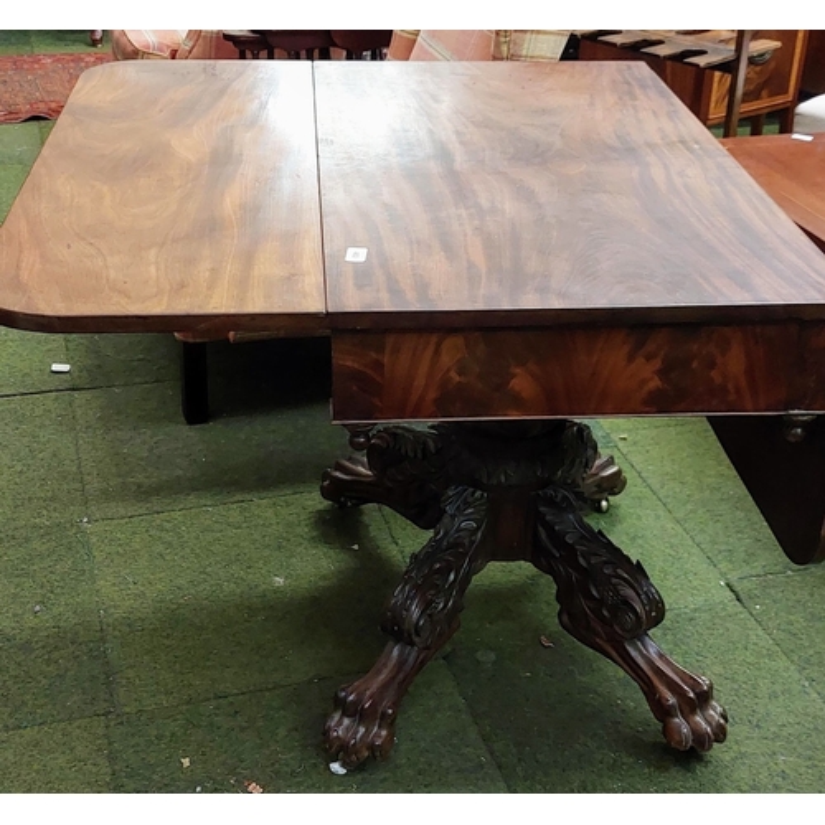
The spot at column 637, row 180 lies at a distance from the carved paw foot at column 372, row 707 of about 84 centimetres.
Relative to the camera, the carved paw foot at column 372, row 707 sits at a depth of 237 centimetres.
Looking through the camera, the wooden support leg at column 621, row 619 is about 240 centimetres away.
